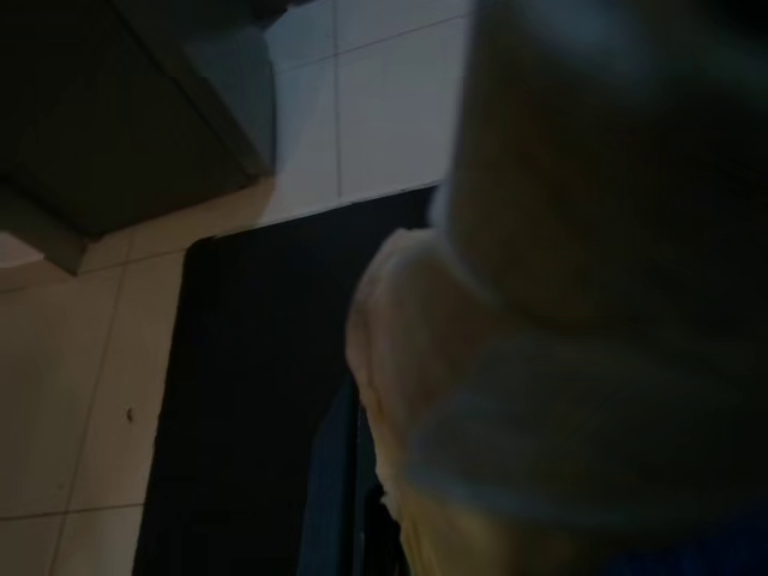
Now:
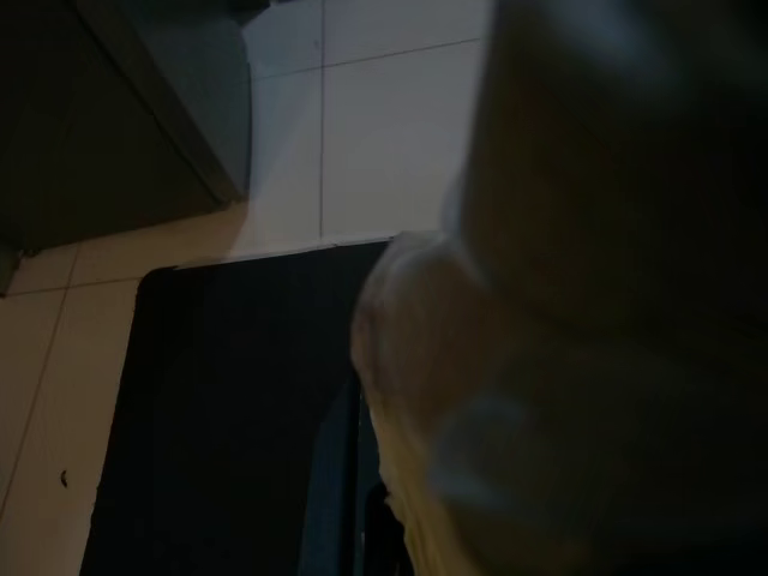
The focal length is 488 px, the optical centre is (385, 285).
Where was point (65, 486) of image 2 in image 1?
[130, 422]
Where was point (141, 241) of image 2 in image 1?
[185, 219]
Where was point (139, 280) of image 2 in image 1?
[185, 250]
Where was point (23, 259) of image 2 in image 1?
[89, 244]
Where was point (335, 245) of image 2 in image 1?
[352, 202]
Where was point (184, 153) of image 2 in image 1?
[215, 130]
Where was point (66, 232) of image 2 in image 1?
[123, 216]
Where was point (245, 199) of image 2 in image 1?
[272, 174]
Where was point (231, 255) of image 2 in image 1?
[262, 220]
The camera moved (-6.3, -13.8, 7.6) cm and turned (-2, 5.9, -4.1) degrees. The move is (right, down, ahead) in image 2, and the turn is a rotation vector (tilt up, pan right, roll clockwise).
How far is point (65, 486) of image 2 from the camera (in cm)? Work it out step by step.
Same point in image 1: (130, 422)
Lens distortion: small
Without the rotation = (130, 422) rotated by (2, -5.9, 4.1) degrees = (56, 390)
Shift in y = 390 - 486 = -96 px
Pixels from centre = 390 - 285 = 105 px
Depth = (focal length * move down - pixels from centre * move ahead) / shift = (488 * (-13.8) - 105 * 7.6) / (-96) = (-6734.4 - 798) / (-96) = -7532.4 / (-96) = 78.5 cm
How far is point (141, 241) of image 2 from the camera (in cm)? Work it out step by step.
Same point in image 1: (185, 219)
Lens distortion: small
Without the rotation = (185, 219) rotated by (2, -5.9, 4.1) degrees = (128, 181)
Shift in y = 181 - 241 = -60 px
Pixels from centre = 181 - 285 = -104 px
Depth = (focal length * move down - pixels from centre * move ahead) / shift = (488 * (-13.8) - (-104) * 7.6) / (-60) = (-6734.4 - (-790.4)) / (-60) = -5944 / (-60) = 99.1 cm
